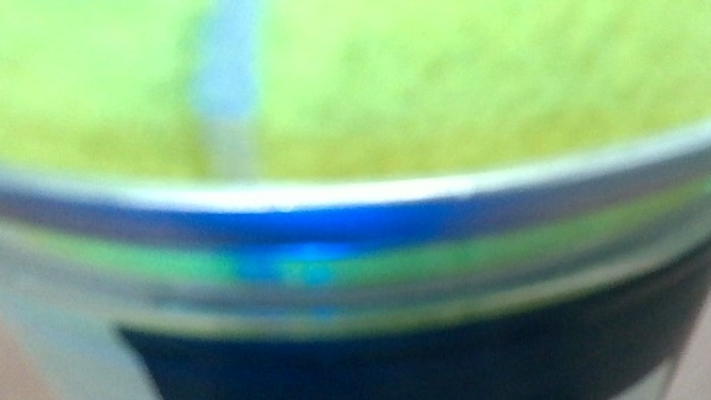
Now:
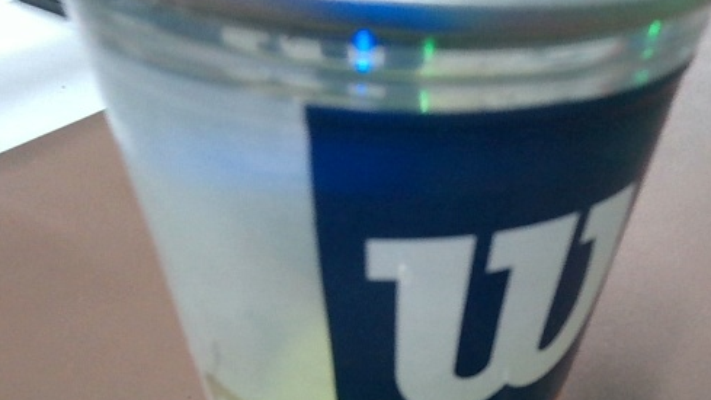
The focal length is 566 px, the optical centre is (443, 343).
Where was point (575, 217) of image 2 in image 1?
moved
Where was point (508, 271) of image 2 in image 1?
moved
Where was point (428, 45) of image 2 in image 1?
moved
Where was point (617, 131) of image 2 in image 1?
moved
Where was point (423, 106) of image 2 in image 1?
moved
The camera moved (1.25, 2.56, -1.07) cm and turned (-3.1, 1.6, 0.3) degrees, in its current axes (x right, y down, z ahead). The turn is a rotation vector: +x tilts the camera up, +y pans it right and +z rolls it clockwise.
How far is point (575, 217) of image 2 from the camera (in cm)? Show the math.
Match in image 1: it moved, so can't triangulate
Depth ≈ 8.1 cm
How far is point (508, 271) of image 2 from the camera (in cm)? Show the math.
Match in image 1: it moved, so can't triangulate
Depth ≈ 8.1 cm
